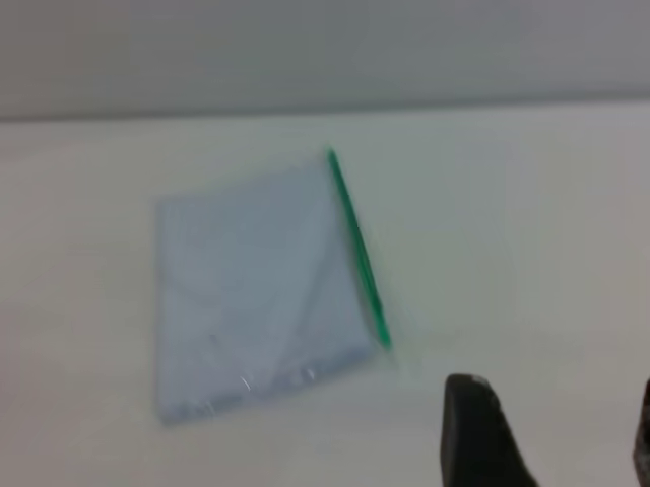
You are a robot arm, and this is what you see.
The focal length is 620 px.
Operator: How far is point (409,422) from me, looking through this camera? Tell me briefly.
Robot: From where the picture was taken, point (409,422) is about 47.3 cm away.
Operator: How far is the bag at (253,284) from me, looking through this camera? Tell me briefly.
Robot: From where the picture was taken, the bag at (253,284) is about 55.9 cm away.
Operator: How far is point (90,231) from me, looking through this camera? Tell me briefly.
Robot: From where the picture was taken, point (90,231) is about 62.7 cm away.
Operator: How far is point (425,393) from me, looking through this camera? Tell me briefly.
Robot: From where the picture was taken, point (425,393) is about 48.3 cm away.
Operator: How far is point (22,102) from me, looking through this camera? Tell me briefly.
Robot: From where the picture was taken, point (22,102) is about 68.9 cm away.
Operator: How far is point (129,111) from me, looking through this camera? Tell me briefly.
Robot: From where the picture was taken, point (129,111) is about 68.8 cm away.
